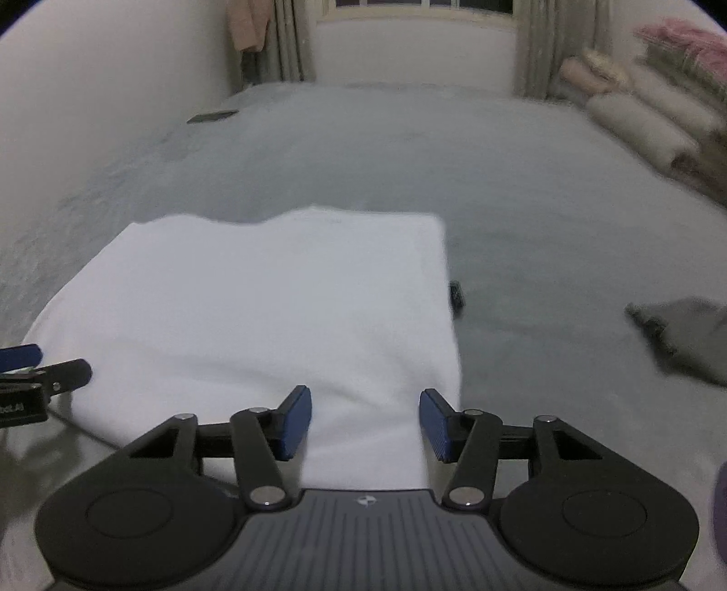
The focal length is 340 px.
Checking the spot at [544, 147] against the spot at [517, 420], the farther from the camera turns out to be the spot at [544, 147].
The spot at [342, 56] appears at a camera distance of 202 cm.
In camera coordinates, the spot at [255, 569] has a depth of 4 cm.
